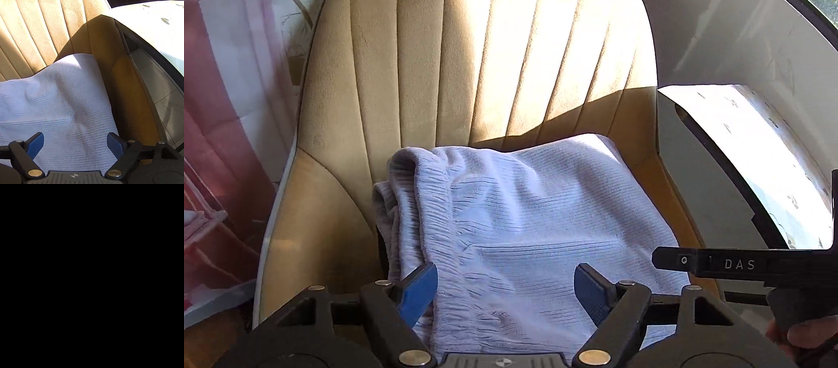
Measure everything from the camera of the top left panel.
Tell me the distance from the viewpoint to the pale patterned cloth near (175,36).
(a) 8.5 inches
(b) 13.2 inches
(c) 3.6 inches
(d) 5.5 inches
(d) 5.5 inches
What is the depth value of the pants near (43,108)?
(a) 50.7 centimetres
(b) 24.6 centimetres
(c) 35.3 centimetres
(b) 24.6 centimetres
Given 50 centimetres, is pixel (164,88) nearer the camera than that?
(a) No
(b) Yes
(a) No
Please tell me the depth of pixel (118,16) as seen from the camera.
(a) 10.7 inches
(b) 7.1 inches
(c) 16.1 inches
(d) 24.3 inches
(b) 7.1 inches
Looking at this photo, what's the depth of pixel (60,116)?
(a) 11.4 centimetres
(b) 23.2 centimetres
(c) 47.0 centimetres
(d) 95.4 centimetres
(b) 23.2 centimetres
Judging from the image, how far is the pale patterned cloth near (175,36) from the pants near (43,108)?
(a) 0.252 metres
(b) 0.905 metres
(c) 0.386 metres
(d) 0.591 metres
(a) 0.252 metres
